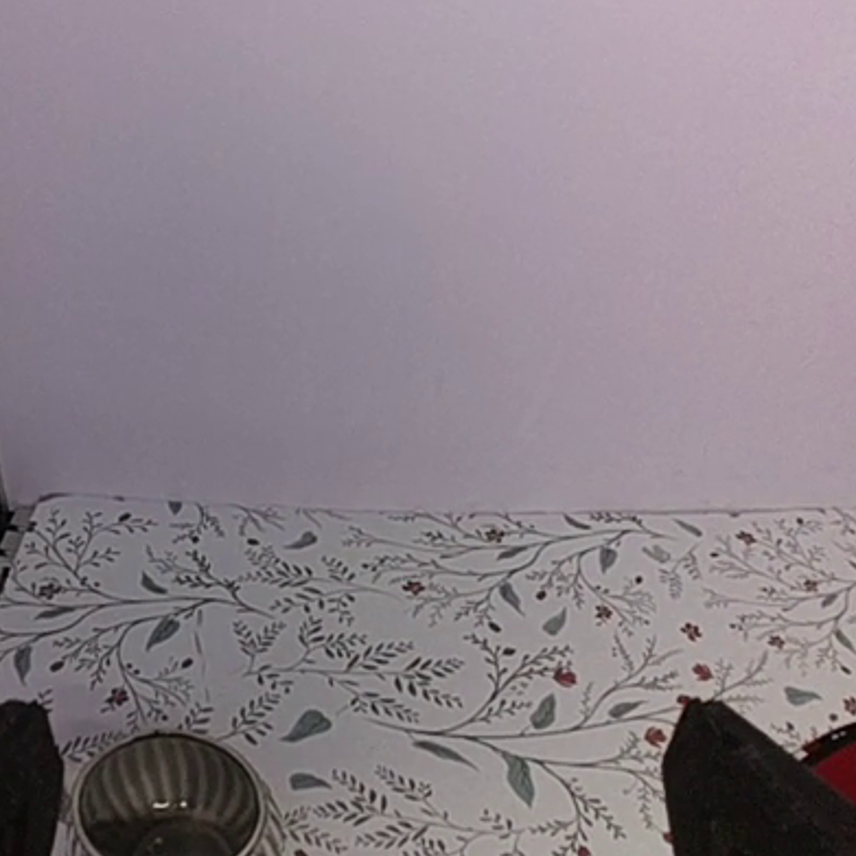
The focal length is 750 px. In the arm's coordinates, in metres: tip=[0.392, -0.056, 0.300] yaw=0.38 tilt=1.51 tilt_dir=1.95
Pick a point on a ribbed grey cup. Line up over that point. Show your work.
Ribbed grey cup: at (180, 833)
Where the gripper would land: below the picture
Gap right in the picture ≈ -0.064 m
Gap up in the picture ≈ 0.117 m
Picture right, in the arm's axes = (cos(yaw), sin(yaw)) = (cos(0.38), sin(0.38)) = (0.929, 0.371)
Picture up, in the arm's axes = (-sin(yaw), cos(yaw)) = (-0.371, 0.929)
Move = gap right × picture right + gap up × picture up = -0.064 × (0.929, 0.371) + 0.117 × (-0.371, 0.929) = (-0.103, 0.085) m
Goal = tip + move = (0.392, -0.056) + (-0.103, 0.085) = (0.289, 0.029) m
Distance to move = √((-0.103)² + 0.085²) = 0.134 m
Lined up before moving (within 0.02 m)? 0.134 ≥ 0.02, so no
